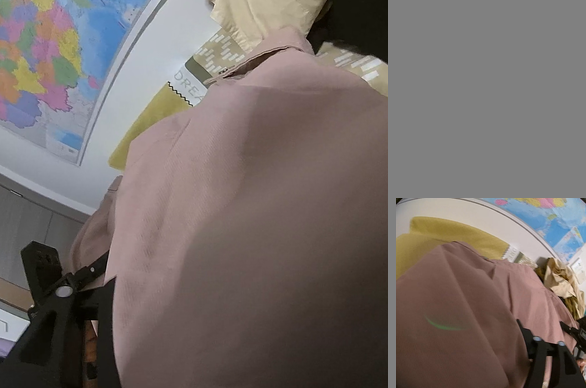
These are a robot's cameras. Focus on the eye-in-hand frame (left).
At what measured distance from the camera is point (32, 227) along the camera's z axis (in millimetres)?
1122

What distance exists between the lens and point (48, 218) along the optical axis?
1203 millimetres

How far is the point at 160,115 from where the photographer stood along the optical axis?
364 mm

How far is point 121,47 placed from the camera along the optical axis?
0.908ft

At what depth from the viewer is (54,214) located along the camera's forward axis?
1.232 meters
